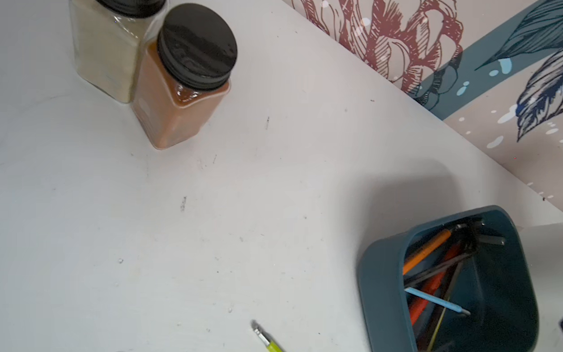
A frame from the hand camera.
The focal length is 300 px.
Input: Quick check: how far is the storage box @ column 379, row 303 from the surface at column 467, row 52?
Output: roughly 32.0cm
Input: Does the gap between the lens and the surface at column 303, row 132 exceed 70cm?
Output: no
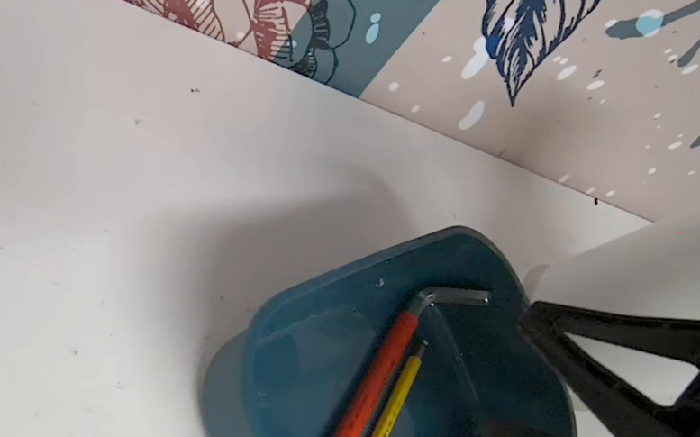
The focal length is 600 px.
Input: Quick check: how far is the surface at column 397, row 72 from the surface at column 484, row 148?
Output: roughly 14.6cm
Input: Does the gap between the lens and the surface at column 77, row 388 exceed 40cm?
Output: no
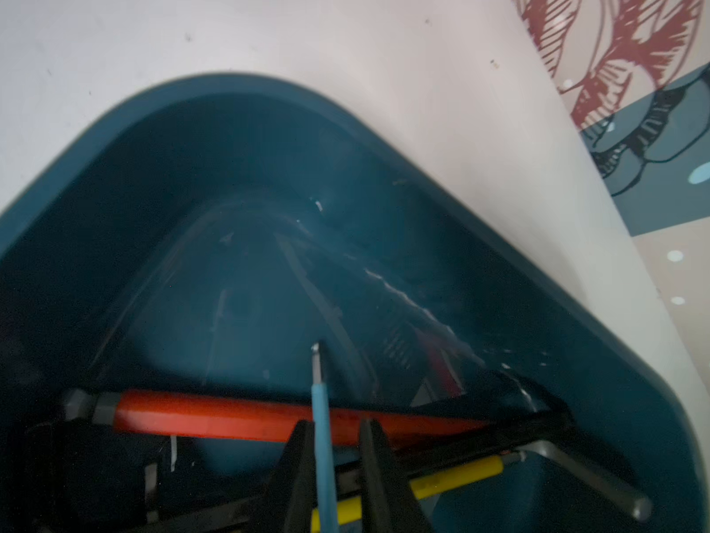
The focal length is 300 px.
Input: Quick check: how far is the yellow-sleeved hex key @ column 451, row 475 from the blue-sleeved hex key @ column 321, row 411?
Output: roughly 7.5cm
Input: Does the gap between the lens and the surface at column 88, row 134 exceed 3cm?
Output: yes
